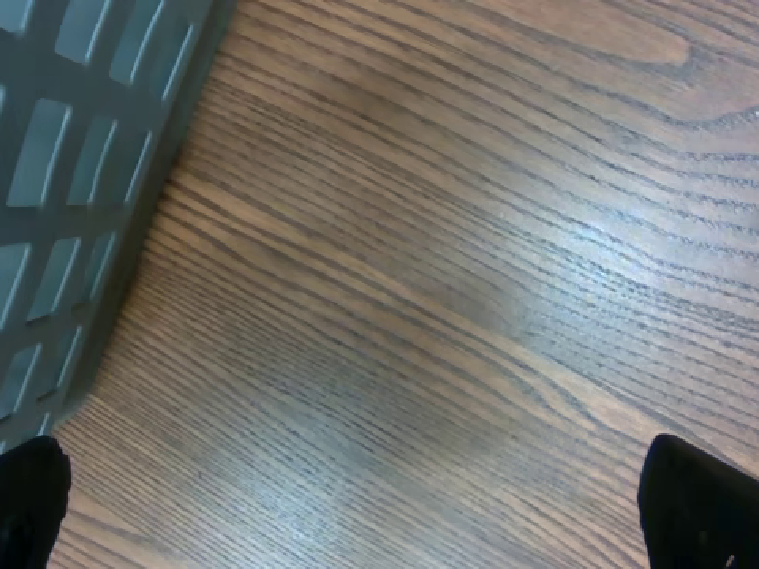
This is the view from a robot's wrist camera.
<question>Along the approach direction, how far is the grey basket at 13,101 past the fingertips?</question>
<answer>~5.9 cm</answer>
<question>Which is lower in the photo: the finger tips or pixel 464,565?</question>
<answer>Pixel 464,565</answer>
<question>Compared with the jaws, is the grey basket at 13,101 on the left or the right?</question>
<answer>Left</answer>
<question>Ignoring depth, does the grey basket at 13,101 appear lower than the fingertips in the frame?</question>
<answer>No</answer>
